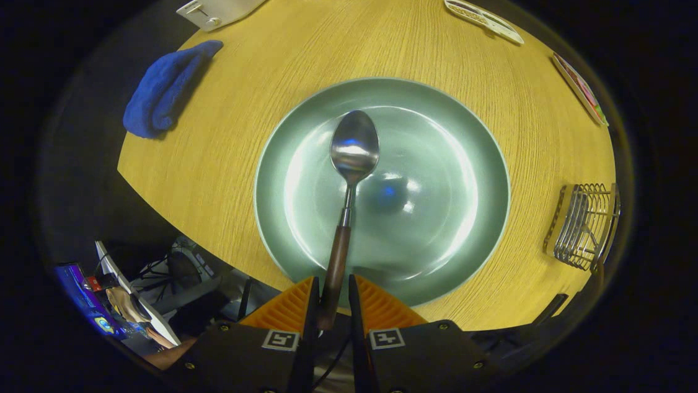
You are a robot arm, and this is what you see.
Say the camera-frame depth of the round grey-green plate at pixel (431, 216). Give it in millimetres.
It's 157 millimetres away.
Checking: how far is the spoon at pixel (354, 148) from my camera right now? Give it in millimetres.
It's about 154 millimetres away.
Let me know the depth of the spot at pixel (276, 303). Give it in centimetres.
It's roughly 9.6 centimetres from the lens.
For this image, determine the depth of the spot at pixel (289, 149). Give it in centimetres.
Depth: 16.1 centimetres.
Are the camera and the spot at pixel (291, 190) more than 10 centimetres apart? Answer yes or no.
yes
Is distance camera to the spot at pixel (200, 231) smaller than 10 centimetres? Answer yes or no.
no
